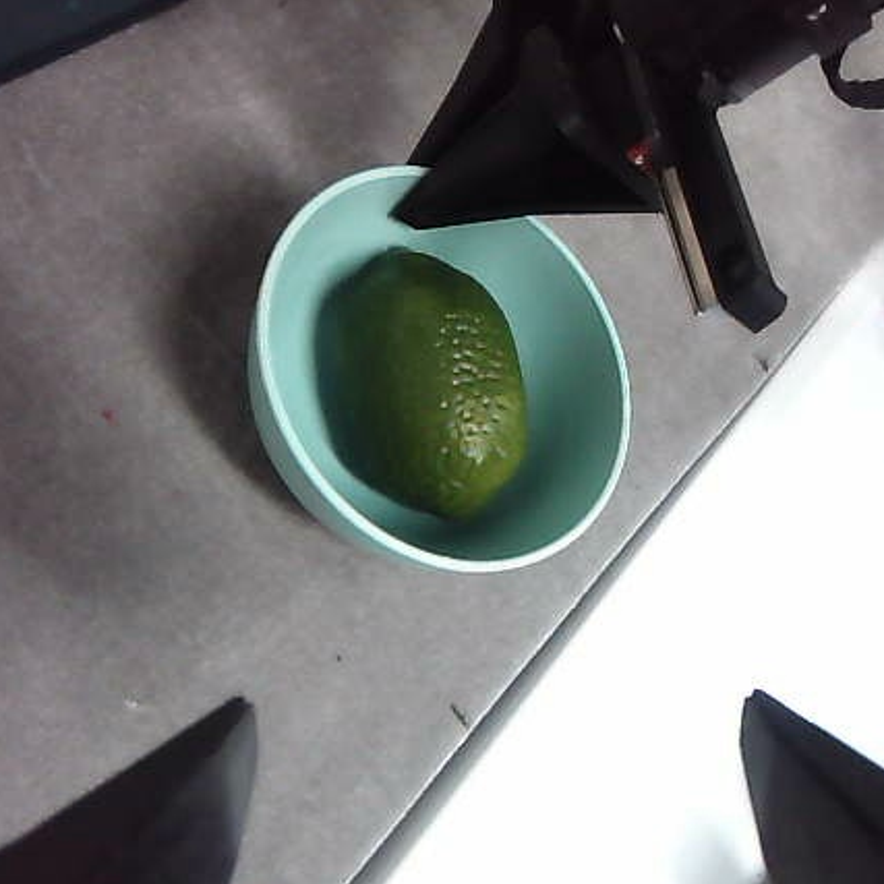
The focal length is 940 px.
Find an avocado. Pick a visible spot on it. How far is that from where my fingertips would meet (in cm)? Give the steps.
Where the fingertips would meet: at (509, 719), depth ≈ 12.3 cm
Avocado: at (427, 381), depth ≈ 26.5 cm
Forward = object depth − fingertip depth = 26.5 − 12.3 = 14.2 cm
Right of the fingertips ≈ -2.2 cm
Down from the fingertips ≈ -6.1 cm
Straight-line distance = √(forward² + right² + down²) = √(14.2² + (-2.2)² + (-6.1)²) = 15.6 cm
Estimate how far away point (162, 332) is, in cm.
27.9
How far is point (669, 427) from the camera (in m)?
0.382
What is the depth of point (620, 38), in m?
0.251
